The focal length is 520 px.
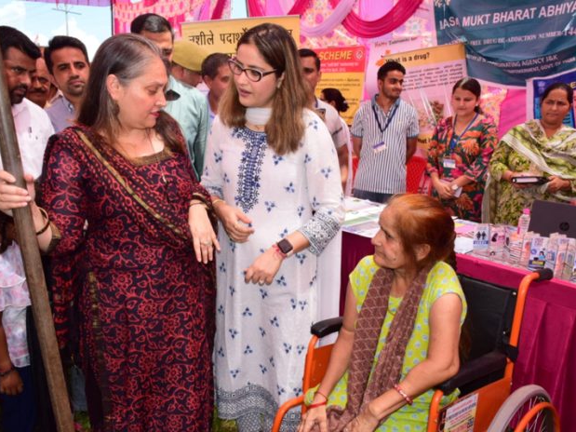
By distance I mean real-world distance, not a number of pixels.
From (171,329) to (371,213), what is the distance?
2221 millimetres

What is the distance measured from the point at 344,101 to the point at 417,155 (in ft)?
4.09

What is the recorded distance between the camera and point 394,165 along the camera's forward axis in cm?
521

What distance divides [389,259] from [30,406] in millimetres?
1904

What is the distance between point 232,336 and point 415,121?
3572 millimetres

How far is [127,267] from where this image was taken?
5.74 feet

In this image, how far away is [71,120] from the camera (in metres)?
1.76

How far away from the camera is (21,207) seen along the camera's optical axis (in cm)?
110

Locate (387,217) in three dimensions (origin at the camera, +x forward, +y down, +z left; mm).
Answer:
(1780, 5, -338)

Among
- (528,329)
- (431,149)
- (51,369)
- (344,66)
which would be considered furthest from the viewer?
(344,66)

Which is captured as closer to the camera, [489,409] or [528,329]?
[489,409]

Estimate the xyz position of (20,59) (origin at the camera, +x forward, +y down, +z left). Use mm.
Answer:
(2475, -755, 1285)

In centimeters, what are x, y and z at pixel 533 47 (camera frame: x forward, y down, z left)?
(495, -159, -231)

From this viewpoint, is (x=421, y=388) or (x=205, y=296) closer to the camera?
(x=421, y=388)

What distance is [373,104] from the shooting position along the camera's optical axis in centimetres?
534

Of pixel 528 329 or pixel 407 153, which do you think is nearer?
pixel 528 329

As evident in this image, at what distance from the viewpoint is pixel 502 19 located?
201 inches

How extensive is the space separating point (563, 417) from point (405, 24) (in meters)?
4.79

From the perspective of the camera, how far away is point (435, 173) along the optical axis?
15.8 feet

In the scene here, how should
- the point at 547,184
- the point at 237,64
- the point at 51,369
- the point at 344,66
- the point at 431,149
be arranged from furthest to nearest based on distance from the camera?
the point at 344,66 → the point at 431,149 → the point at 547,184 → the point at 237,64 → the point at 51,369

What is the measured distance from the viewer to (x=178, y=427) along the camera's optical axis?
1872 millimetres

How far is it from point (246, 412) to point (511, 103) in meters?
4.22

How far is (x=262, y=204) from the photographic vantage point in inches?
86.0
